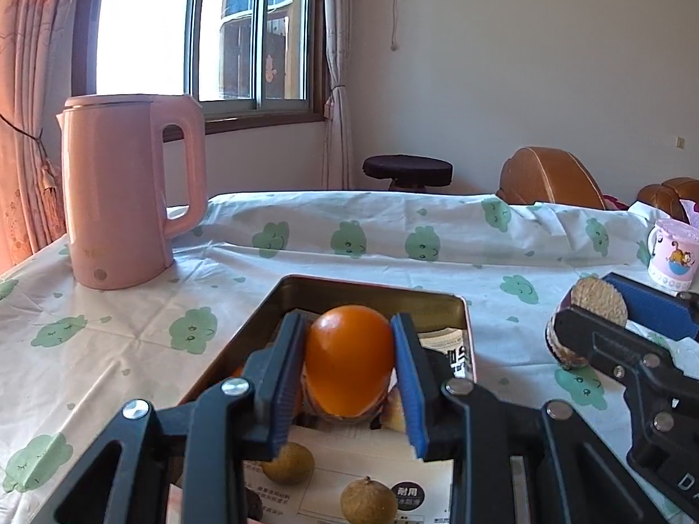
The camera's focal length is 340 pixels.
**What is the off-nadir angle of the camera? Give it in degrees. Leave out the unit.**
64

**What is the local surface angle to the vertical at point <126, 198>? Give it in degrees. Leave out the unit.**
4

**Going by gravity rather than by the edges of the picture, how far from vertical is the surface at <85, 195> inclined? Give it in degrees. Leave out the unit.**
5

